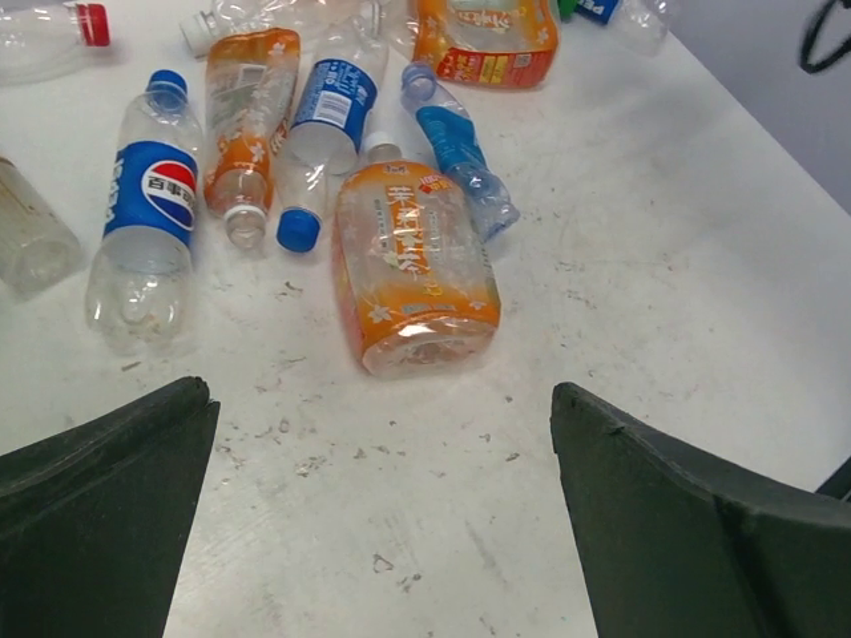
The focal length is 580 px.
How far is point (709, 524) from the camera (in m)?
0.071
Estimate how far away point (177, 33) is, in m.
0.524
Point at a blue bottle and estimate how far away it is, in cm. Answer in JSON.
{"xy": [431, 103], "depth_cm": 51.1}
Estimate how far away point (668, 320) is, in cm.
50.7
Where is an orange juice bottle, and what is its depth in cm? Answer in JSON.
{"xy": [415, 279], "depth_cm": 38.7}
